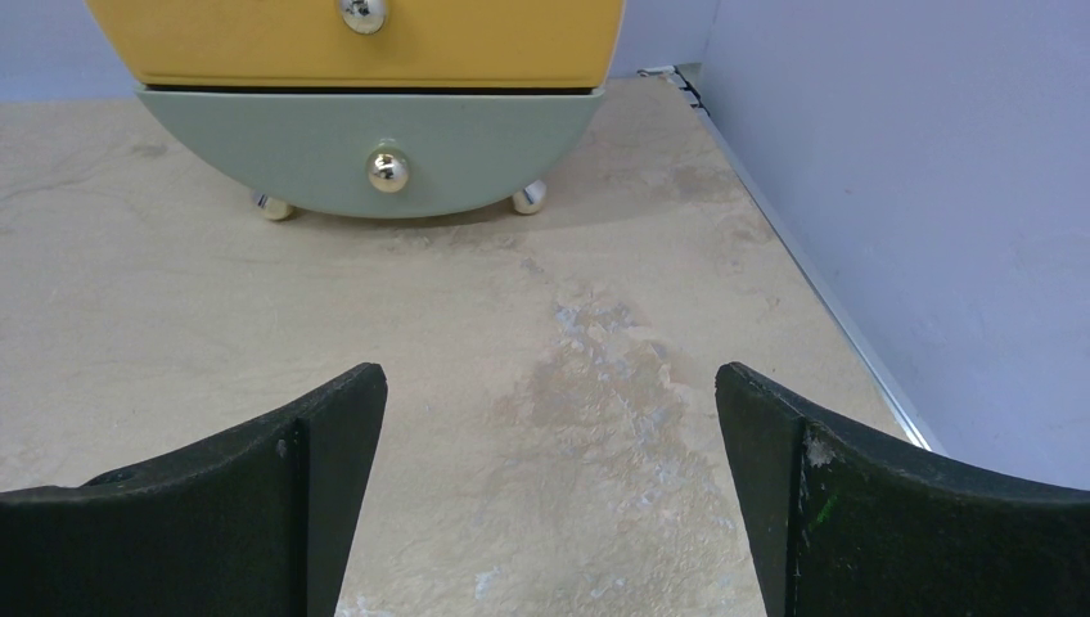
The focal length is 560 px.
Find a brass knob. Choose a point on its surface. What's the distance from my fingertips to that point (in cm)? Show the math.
Where the fingertips would meet: at (549, 375), depth ≈ 15.0 cm
Brass knob: at (387, 166), depth ≈ 27.8 cm
Forward = object depth − fingertip depth = 27.8 − 15.0 = 12.8 cm
Right of the fingertips ≈ -8.3 cm
Down from the fingertips ≈ -9.1 cm
Straight-line distance = √(forward² + right² + down²) = √(12.8² + (-8.3)² + (-9.1)²) = 17.8 cm
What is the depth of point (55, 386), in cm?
25.5
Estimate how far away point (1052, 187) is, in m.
0.242
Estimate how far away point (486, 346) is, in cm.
28.9
